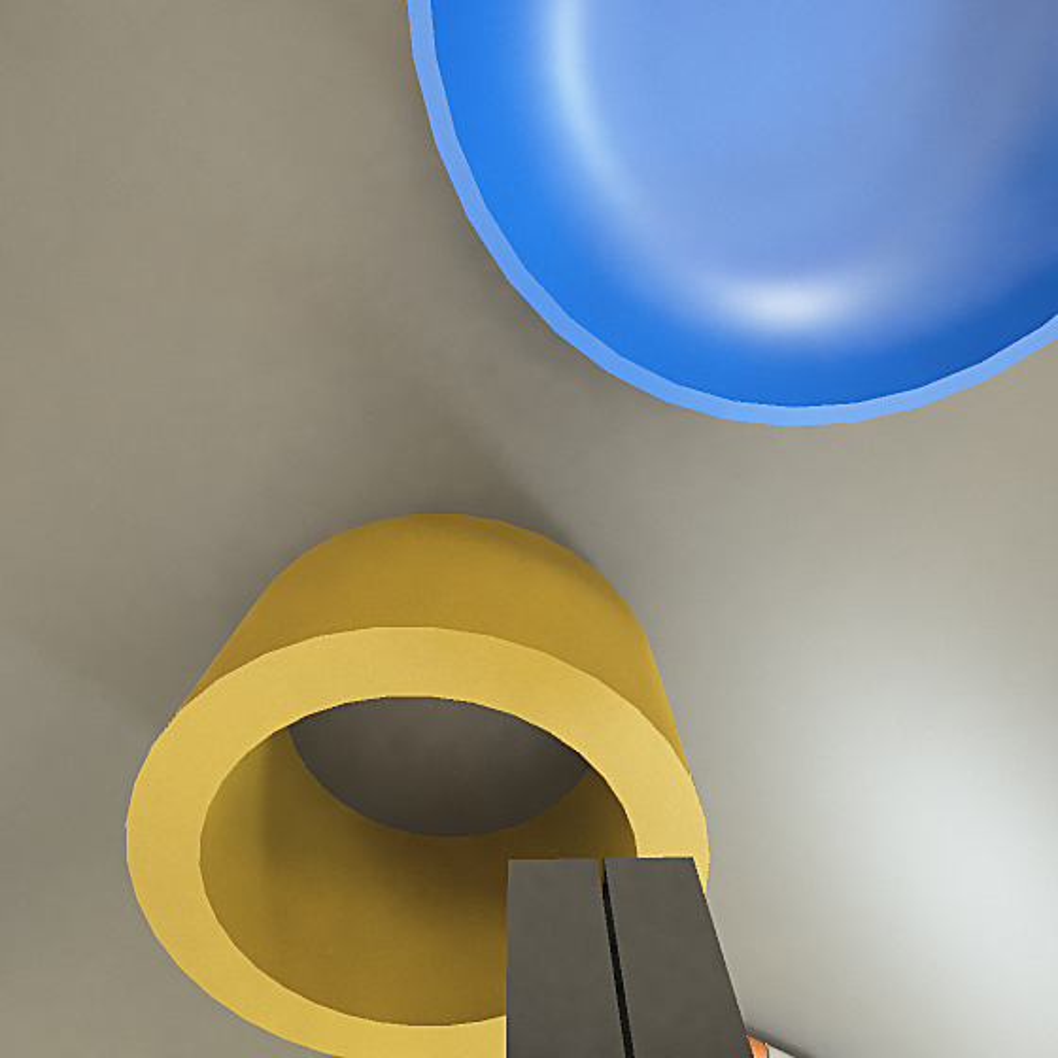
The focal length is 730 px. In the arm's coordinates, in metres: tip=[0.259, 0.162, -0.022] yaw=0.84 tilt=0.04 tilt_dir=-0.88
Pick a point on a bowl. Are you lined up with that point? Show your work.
Bowl: at (762, 187)
Where the gripper would land: (582, 752)
Offset right in the image ≈ 0.033 m
Offset up in the image ≈ 0.085 m
Image right, in the arm's axes = (cos(yaw), sin(yaw)) = (cos(0.84), sin(0.84)) = (0.667, 0.745)
Image up, in the arm's axes = (-sin(yaw), cos(yaw)) = (-0.745, 0.667)
Move = offset right × image right + offset up × image up = 0.033 × (0.667, 0.745) + 0.085 × (-0.745, 0.667) = (-0.041, 0.081) m
New position = tip + move = (0.259, 0.162) + (-0.041, 0.081) = (0.218, 0.243) m
Distance to move = √((-0.041)² + 0.081²) = 0.091 m
Lined up (within 0.02 m)? 0.091 ≥ 0.02, so no
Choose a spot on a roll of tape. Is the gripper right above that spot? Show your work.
Roll of tape: at (348, 885)
Where the gripper would land: (582, 752)
Offset right in the image ≈ -0.049 m
Offset up in the image ≈ -0.059 m
Image right, in the arm's axes = (cos(yaw), sin(yaw)) = (cos(0.84), sin(0.84)) = (0.667, 0.745)
Image up, in the arm's axes = (-sin(yaw), cos(yaw)) = (-0.745, 0.667)
Move = offset right × image right + offset up × image up = -0.049 × (0.667, 0.745) + (-0.059) × (-0.745, 0.667) = (0.011, -0.076) m
New position = tip + move = (0.259, 0.162) + (0.011, -0.076) = (0.270, 0.086) m
Distance to move = √(0.011² + (-0.076)²) = 0.077 m
Lined up (within 0.02 m)? 0.077 ≥ 0.02, so no
